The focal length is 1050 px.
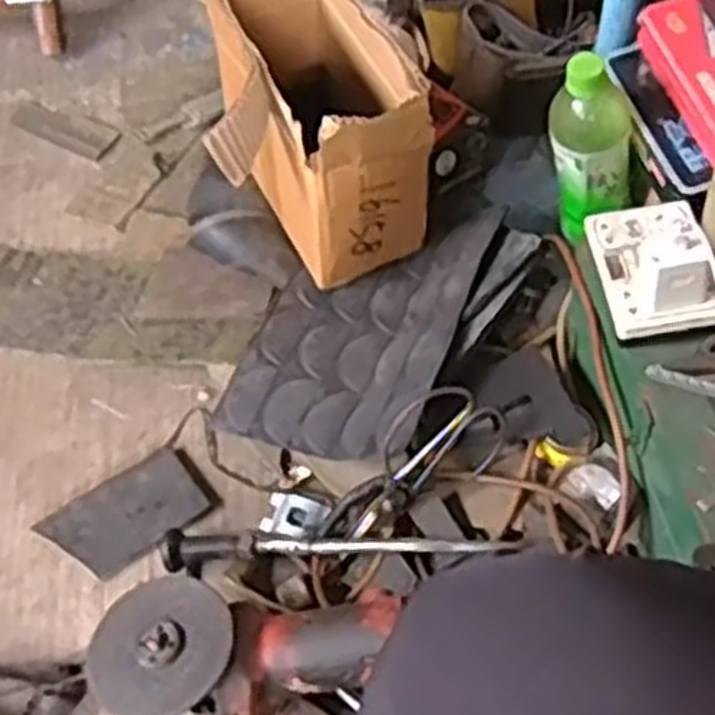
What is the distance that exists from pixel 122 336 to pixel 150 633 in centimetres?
30.2

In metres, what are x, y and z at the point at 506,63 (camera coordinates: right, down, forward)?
(0.134, -0.262, 0.921)

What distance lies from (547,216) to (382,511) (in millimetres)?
332

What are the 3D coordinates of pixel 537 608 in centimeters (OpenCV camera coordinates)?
(5.1, 6.9, 29.1)

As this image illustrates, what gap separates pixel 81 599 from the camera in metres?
0.782

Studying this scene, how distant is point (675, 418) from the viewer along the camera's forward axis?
2.276 feet

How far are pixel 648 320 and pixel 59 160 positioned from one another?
0.603 metres

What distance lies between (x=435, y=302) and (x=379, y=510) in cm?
17.7

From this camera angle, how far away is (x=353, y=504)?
799mm

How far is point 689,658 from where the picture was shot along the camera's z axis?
0.284m

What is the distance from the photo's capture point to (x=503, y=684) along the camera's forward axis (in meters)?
0.277

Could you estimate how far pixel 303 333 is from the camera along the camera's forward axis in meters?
0.847

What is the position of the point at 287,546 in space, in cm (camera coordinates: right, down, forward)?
(-4.7, 13.5, 77.2)

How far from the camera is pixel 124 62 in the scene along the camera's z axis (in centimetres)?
110.8

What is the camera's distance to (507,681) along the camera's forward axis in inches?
10.92

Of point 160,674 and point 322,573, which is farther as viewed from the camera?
point 322,573

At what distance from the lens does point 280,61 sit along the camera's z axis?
910mm

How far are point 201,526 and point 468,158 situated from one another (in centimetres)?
39.5

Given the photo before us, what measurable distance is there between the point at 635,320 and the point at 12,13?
74.1cm
